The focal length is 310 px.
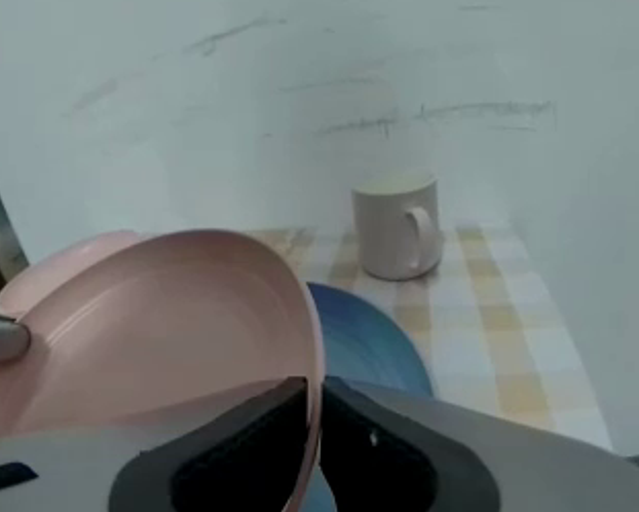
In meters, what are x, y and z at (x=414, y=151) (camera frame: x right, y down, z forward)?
(0.116, -0.127, 0.357)

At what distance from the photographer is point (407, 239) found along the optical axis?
0.27m

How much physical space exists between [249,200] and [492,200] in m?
0.34

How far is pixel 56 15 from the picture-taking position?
15.04 inches

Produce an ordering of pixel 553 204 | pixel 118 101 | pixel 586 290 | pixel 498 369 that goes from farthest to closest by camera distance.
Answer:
pixel 118 101, pixel 586 290, pixel 553 204, pixel 498 369

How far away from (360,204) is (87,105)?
56.7 cm

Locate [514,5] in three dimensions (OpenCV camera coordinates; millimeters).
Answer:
(216, -266, 243)

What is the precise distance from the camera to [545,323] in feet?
0.69

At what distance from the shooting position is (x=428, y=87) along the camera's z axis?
0.32 meters

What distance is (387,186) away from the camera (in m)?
0.28

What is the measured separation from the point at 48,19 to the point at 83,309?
2.131ft

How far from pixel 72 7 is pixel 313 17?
477 mm

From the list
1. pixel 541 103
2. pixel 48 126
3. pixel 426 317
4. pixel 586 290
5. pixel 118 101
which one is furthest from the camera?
pixel 48 126

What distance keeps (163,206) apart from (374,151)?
387 mm

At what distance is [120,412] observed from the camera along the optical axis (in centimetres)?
16.0

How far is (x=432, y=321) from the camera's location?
24.4 centimetres

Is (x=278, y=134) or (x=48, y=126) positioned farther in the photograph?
(x=48, y=126)

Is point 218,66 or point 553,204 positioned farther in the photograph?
point 218,66

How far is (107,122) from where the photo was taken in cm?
47.0

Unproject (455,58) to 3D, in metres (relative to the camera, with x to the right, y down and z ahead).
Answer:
(0.154, -0.217, 0.292)

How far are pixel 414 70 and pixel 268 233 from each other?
0.30m

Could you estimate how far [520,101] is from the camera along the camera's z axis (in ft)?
0.96

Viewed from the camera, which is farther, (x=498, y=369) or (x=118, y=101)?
(x=118, y=101)
